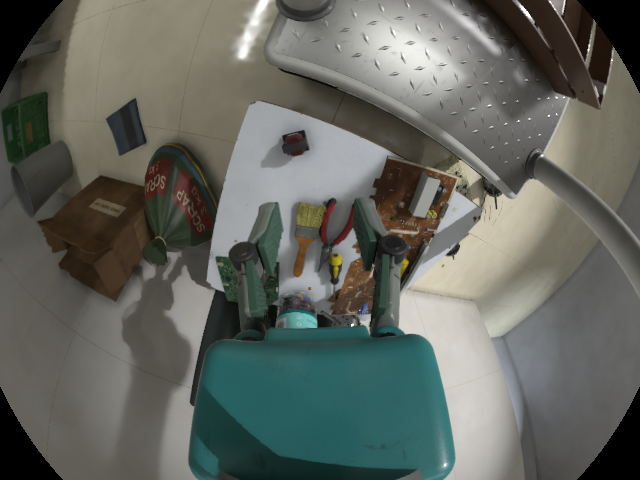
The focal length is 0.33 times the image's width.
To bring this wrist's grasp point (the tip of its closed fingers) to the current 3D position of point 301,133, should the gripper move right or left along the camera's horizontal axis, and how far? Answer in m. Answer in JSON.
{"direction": "left", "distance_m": 0.022}

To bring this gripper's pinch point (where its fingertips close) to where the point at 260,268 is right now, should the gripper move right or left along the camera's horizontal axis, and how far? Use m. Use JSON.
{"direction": "left", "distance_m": 0.030}

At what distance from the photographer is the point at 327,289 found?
0.462 m

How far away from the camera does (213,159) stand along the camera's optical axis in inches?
20.05

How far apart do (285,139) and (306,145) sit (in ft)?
0.089

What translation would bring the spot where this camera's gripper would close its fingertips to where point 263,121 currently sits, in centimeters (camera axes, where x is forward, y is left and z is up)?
(9.9, 7.0, 14.2)

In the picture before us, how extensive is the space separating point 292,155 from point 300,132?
33mm

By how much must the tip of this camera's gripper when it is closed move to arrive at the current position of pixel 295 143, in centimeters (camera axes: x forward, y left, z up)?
(9.7, 2.7, 10.5)

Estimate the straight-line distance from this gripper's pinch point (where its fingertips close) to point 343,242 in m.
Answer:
0.240

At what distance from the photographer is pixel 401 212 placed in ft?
1.063

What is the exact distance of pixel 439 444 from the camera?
1.08 inches

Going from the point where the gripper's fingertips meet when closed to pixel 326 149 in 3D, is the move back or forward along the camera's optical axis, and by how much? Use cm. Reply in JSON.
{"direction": "forward", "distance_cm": 12.8}

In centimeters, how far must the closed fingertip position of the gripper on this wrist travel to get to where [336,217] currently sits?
20.5

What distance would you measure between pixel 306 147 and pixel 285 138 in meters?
0.036

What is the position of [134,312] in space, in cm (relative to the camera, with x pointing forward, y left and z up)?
(40.7, 51.8, -20.2)

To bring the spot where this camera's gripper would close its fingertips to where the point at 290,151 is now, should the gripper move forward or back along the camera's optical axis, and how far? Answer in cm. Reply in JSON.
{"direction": "forward", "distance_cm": 10.4}

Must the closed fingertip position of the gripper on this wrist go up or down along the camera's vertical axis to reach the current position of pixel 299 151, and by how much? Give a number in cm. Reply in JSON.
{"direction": "up", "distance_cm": 9.9}

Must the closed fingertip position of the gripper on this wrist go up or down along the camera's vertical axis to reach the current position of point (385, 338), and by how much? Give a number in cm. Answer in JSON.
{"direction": "down", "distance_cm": 3.8}

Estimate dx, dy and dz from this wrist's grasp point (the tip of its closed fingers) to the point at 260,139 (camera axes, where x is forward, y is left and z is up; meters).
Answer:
(0.114, 0.077, 0.123)

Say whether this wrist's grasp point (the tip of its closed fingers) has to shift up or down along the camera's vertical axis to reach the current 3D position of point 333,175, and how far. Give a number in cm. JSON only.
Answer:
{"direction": "up", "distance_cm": 8.2}
